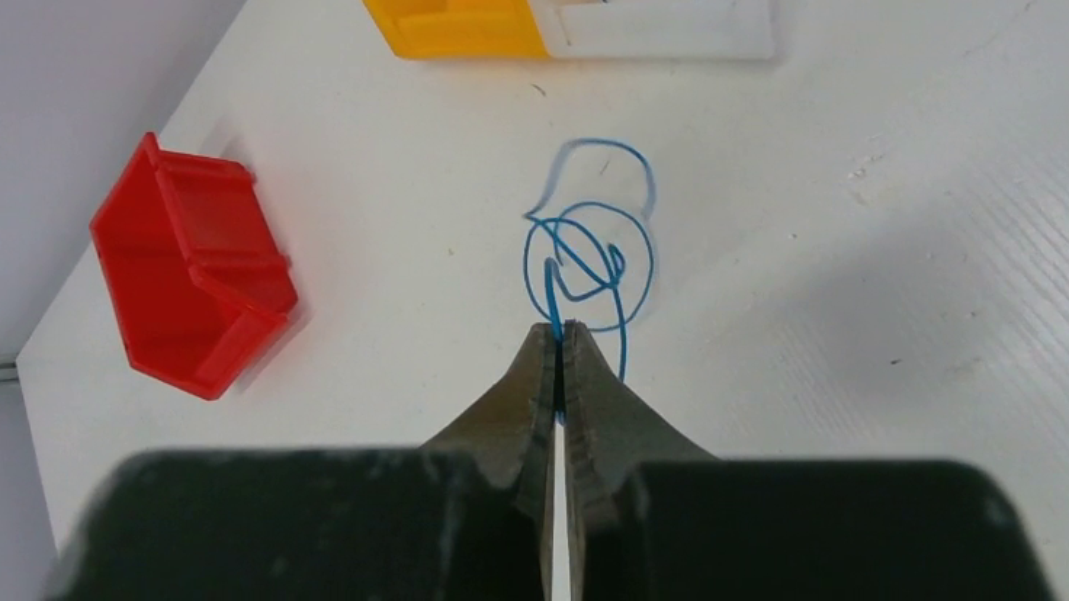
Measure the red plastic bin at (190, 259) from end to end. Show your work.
Real size ~ 18.8 cm
Opposite edges: (161, 149), (229, 383)
Apparent size = sqrt((229 - 161)**2 + (383 - 149)**2) = 244 px
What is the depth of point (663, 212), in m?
0.335
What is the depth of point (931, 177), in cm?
26.9
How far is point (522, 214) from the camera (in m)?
0.384
